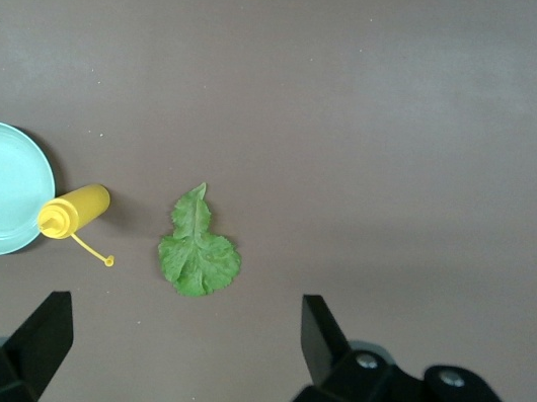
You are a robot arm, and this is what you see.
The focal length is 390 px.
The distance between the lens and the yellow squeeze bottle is 45.3 centimetres.
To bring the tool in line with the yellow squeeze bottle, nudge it left.
